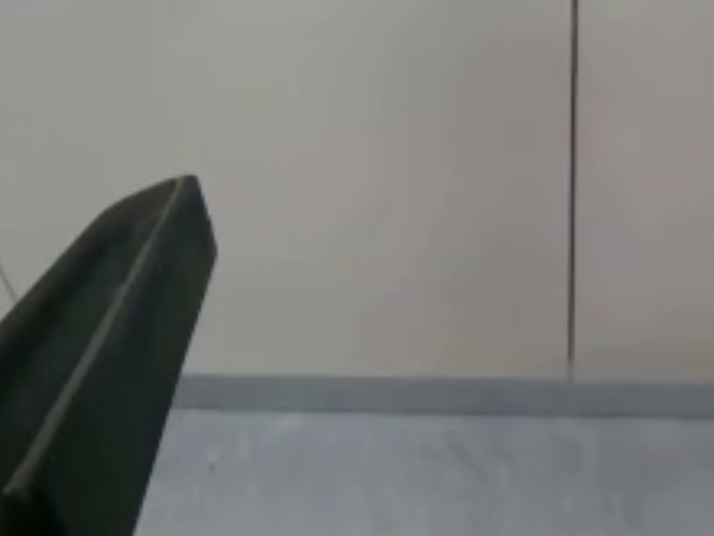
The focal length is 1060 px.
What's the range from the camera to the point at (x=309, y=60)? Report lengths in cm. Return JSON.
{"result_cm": 64.9}
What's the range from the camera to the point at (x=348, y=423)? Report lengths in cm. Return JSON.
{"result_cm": 98.6}
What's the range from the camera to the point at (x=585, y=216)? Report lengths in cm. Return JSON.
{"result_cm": 71.3}
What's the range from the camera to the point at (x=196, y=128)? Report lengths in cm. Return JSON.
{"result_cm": 69.9}
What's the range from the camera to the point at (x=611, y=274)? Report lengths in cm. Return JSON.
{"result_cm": 74.9}
